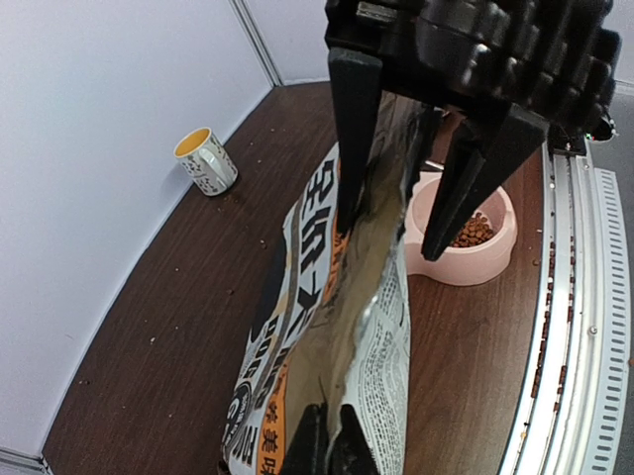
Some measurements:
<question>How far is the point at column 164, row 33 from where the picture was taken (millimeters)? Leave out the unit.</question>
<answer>592</answer>
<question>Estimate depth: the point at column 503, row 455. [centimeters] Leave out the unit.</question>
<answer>26</answer>
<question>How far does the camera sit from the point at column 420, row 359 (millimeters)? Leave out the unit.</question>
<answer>353</answer>
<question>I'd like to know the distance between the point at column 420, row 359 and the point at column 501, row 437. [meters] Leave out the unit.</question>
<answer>0.13</answer>
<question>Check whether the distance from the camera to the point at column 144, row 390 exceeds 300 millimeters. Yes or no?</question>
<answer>yes</answer>
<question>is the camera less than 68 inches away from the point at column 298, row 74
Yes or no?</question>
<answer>yes</answer>
